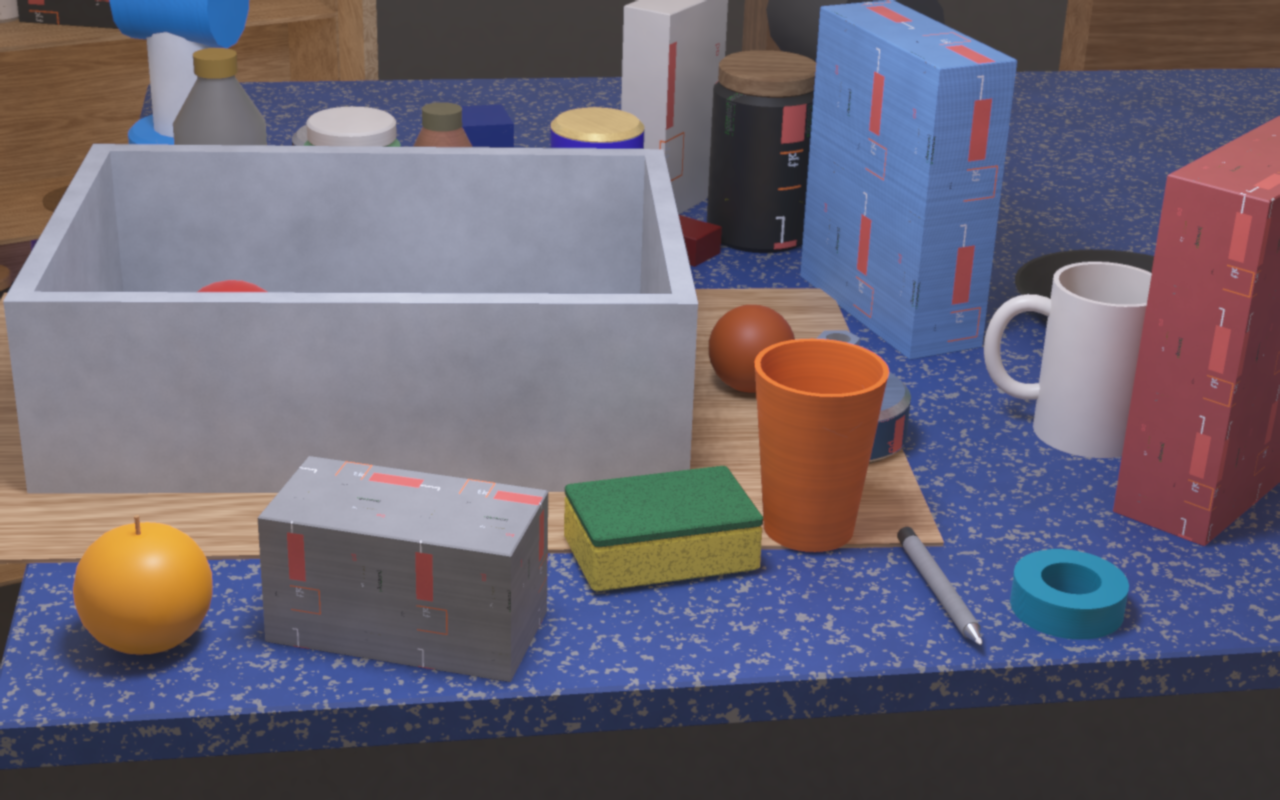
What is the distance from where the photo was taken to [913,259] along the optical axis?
1285 millimetres

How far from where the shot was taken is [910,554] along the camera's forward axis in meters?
1.065

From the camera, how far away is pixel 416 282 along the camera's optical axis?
1328 mm

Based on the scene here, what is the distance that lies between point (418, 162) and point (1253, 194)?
1.796 feet

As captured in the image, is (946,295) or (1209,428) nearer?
(1209,428)

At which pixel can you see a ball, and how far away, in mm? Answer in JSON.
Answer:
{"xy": [744, 343], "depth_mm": 1218}

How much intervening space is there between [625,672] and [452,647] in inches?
3.45

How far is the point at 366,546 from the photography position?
0.942 m

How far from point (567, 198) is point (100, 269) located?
0.310 metres

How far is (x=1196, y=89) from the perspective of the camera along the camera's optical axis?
189.2 centimetres

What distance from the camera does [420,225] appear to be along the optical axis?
51.56 inches

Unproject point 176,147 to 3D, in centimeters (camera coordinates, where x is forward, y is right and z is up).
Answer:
(128.2, -30.8, 16.8)

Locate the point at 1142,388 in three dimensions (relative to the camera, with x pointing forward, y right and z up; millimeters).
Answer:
(1091, 284, 7)

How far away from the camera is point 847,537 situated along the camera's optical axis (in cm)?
108.2

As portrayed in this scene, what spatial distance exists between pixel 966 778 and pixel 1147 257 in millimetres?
945

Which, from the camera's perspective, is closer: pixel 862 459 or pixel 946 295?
pixel 862 459

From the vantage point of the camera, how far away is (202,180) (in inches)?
50.60

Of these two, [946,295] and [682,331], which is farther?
[946,295]
